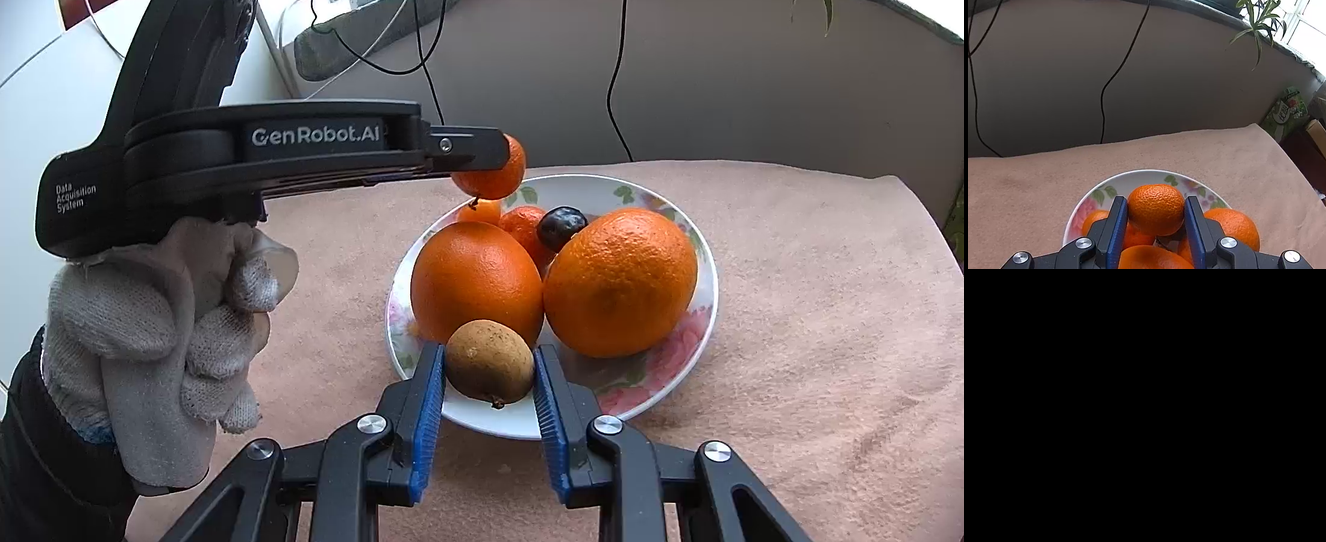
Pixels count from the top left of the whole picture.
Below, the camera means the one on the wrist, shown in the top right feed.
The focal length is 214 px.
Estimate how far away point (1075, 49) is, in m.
0.290
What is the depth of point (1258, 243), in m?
0.150
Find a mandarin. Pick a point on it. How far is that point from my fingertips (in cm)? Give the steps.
Where the fingertips would meet: pixel (1155, 202), depth ≈ 13.1 cm
Mandarin: pixel (1156, 209), depth ≈ 11.4 cm
Forward = object depth - fingertip depth = 11.4 - 13.1 = -1.7 cm
Right of the fingertips ≈ 0.0 cm
Down from the fingertips ≈ 0.0 cm
Straight-line distance = √(forward² + right² + down²) = √((-1.7)² + 0.0² + 0.0²) = 1.7 cm
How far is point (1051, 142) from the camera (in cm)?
39.3
